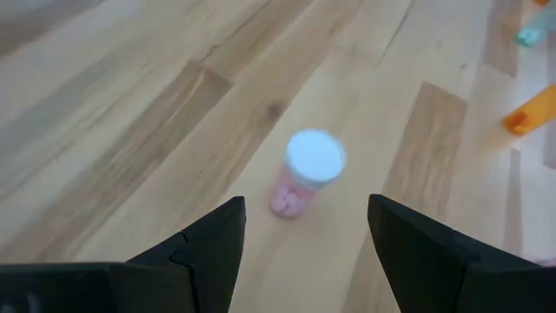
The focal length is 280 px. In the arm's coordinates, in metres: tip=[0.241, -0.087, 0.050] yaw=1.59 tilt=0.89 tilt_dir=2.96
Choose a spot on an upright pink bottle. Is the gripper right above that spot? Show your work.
Upright pink bottle: at (303, 174)
Going straight down, the gripper lands at: (273, 244)
Error right in the picture: about 0.000 m
Error up in the picture: about 0.016 m
Picture right, in the arm's axes = (cos(yaw), sin(yaw)) = (cos(1.59), sin(1.59)) = (-0.019, 1.000)
Picture up, in the arm's axes = (-sin(yaw), cos(yaw)) = (-1.000, -0.019)
Move = error right * picture right + error up * picture up = 0.000 * (-0.019, 1.000) + 0.016 * (-1.000, -0.019) = (-0.016, 0.000) m
New position = tip + move = (0.241, -0.087) + (-0.016, 0.000) = (0.225, -0.087) m
Distance to move = sqrt((-0.016)^2 + 0.000^2) = 0.016 m
Lined up (within 0.02 m)? 0.016 < 0.02, so yes
